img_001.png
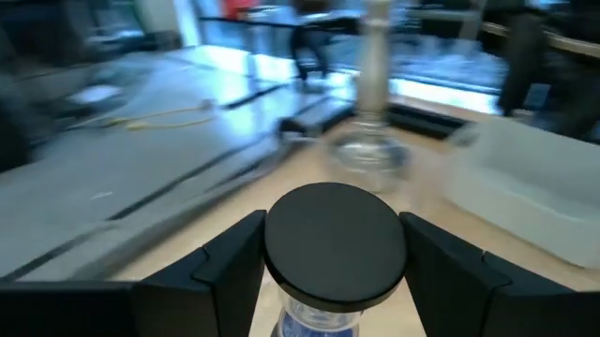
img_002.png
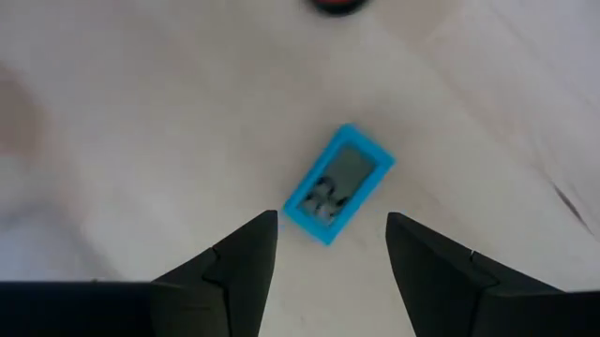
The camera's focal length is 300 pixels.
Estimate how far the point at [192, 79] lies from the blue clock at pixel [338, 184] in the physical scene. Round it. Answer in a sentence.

Measured in 3D, the distance from the blue clock at pixel [338, 184] to the point at [192, 79] is 0.1 meters.

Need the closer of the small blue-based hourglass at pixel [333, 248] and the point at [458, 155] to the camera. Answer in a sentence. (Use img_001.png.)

Weighing the small blue-based hourglass at pixel [333, 248] against the point at [458, 155] for camera distance, the nearer is the small blue-based hourglass at pixel [333, 248].

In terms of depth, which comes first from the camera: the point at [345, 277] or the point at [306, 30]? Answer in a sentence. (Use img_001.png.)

Comparing the point at [345, 277] with the point at [306, 30], the nearer to the camera is the point at [345, 277].

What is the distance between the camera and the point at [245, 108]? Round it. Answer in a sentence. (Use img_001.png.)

The point at [245, 108] sits 2.9 meters from the camera.

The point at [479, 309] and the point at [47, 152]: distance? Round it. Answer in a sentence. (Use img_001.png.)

The point at [479, 309] and the point at [47, 152] are 3.0 meters apart.

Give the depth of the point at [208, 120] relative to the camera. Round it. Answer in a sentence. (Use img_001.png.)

The depth of the point at [208, 120] is 2.7 meters.

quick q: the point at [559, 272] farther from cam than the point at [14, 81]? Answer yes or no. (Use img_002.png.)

No.

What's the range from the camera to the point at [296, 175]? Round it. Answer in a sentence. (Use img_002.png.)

The distance from the camera to the point at [296, 175] comes out to 0.2 meters.

